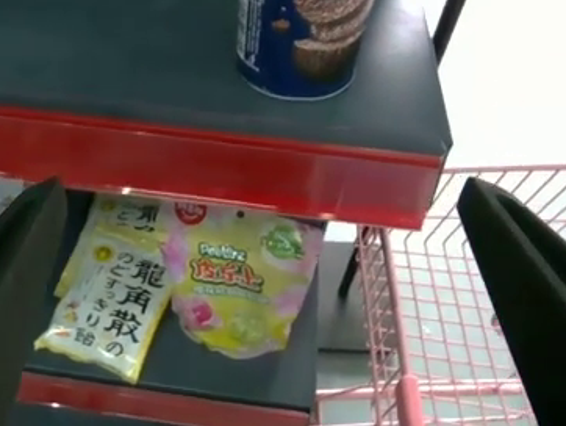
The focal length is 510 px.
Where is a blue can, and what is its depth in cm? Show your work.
Pixel: (315, 10)
Endpoints: (237, 12), (369, 16)
Apparent size = √((369 - 237)² + (16 - 12)²) = 132 px
Actual size ≈ 6.1 cm
Distance from the camera = focal length × actual size / apparent size = 510 × 6.1 / 132 = 23.6 cm
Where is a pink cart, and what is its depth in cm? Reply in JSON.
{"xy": [411, 417], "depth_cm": 37.6}
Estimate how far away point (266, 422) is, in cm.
59.6
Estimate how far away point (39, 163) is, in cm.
26.9
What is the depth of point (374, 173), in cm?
25.0
